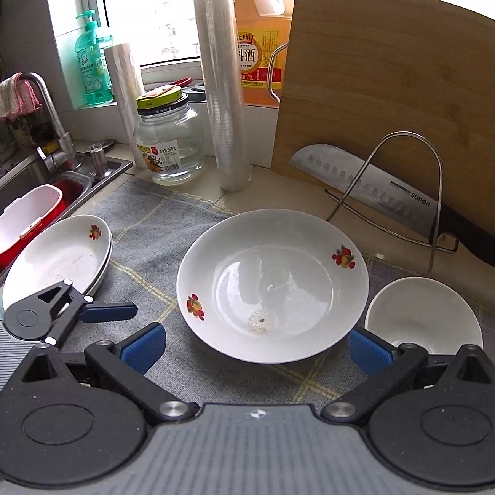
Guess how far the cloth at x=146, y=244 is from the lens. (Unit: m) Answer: 0.347 meters
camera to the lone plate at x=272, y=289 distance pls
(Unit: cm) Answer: 28.2 centimeters
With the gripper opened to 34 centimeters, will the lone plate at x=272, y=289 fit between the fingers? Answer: Yes
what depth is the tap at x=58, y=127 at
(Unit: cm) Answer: 48.2 centimeters
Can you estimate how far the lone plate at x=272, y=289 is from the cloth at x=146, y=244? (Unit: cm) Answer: 18.0 centimeters
